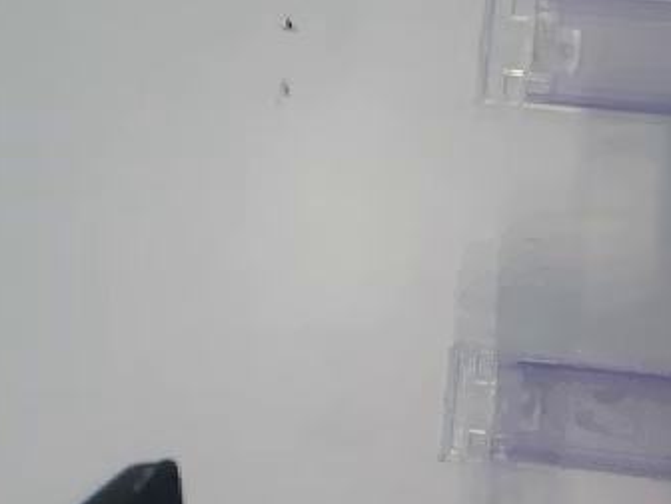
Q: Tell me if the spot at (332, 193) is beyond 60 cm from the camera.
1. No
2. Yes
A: 1. No
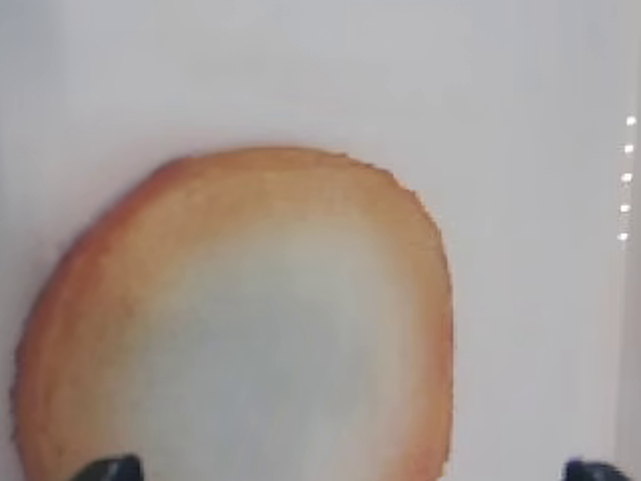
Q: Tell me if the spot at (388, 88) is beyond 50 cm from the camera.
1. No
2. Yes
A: 1. No
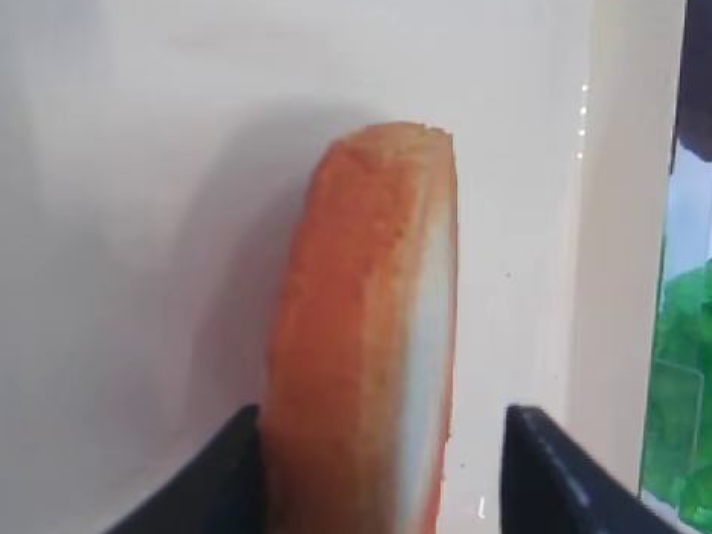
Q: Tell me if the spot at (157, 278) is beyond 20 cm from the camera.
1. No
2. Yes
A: 1. No
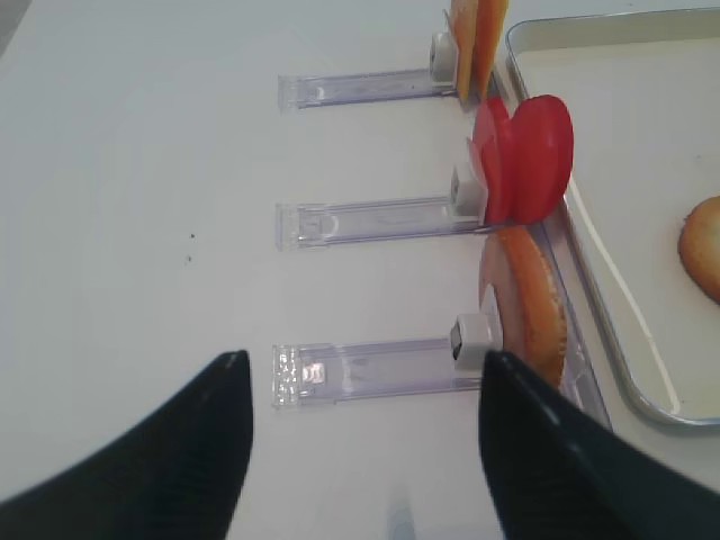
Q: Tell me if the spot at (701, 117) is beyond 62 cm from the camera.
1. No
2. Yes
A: 1. No
